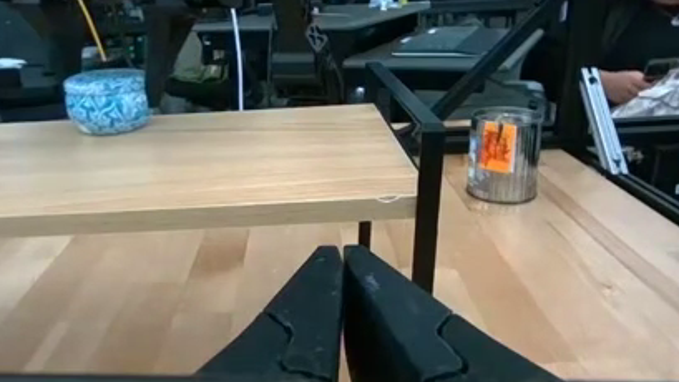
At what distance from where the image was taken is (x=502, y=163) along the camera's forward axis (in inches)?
23.42

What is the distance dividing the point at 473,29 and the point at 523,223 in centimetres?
100.0

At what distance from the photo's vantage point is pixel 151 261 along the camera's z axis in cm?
49.7

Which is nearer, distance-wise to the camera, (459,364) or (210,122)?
(459,364)

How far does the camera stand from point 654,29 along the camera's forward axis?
4.525 feet

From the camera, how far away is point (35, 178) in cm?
29.1

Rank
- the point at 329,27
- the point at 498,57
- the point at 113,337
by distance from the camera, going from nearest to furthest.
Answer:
1. the point at 113,337
2. the point at 498,57
3. the point at 329,27

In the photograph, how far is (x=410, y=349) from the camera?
0.219 ft

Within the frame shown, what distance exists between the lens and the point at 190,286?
457 mm

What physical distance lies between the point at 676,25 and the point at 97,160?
1491mm

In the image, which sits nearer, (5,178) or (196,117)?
(5,178)

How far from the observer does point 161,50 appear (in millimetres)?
378

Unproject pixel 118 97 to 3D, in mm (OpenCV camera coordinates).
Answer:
(-155, -66, 362)

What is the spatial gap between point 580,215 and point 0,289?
56.8cm

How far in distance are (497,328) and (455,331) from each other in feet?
1.17

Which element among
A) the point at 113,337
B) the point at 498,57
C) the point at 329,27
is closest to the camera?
the point at 113,337

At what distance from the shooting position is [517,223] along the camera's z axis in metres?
0.56

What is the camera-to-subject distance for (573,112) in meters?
0.77

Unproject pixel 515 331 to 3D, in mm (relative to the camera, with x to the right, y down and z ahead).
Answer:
(125, 100, 401)

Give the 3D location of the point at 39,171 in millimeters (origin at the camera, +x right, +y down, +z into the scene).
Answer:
(-177, -11, 300)

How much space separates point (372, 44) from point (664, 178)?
73.4 centimetres

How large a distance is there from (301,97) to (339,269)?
0.64 m

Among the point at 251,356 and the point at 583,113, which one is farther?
the point at 583,113
